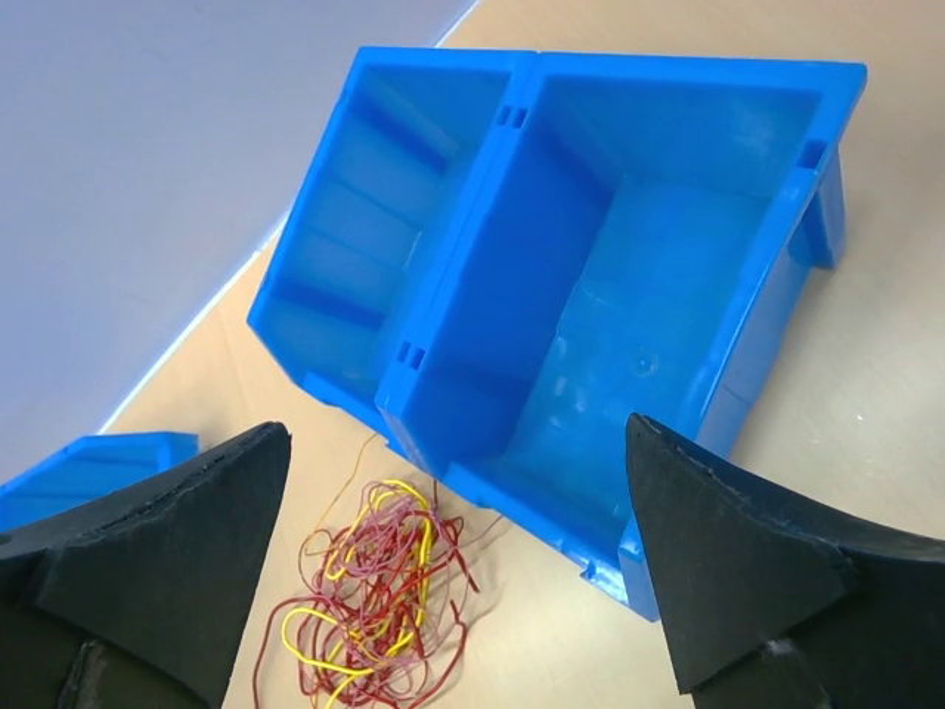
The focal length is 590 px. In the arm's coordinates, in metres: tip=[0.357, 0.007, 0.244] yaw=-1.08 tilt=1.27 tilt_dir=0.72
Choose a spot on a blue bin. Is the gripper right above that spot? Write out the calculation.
Blue bin: at (631, 222)
Going straight down, the gripper lands at: (700, 495)
Error right in the image ≈ -0.018 m
Error up in the image ≈ 0.170 m
Image right, in the arm's axes = (cos(yaw), sin(yaw)) = (cos(-1.08), sin(-1.08)) = (0.471, -0.882)
Image up, in the arm's axes = (-sin(yaw), cos(yaw)) = (0.882, 0.471)
Move = error right × image right + error up × image up = -0.018 × (0.471, -0.882) + 0.170 × (0.882, 0.471) = (0.141, 0.096) m
New position = tip + move = (0.357, 0.007) + (0.141, 0.096) = (0.498, 0.103) m
Length of the move = √(0.141² + 0.096²) = 0.171 m
Lined up (within 0.02 m)? 0.171 ≥ 0.02, so no
